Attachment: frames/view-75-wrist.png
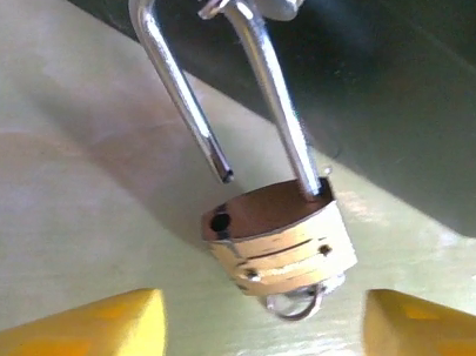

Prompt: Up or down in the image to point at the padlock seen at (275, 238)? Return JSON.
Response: {"value": "up"}

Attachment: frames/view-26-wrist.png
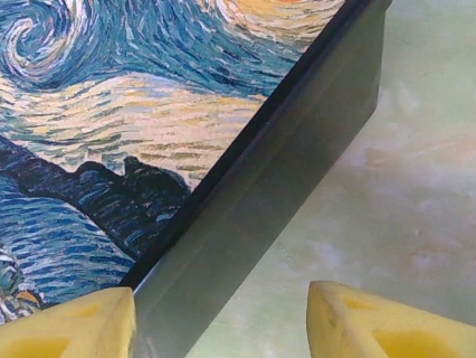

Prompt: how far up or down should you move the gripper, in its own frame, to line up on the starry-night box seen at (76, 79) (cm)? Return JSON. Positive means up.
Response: {"up_cm": 3.5}

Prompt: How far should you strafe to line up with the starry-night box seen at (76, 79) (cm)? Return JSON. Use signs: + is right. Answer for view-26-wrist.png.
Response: {"right_cm": -4.0}

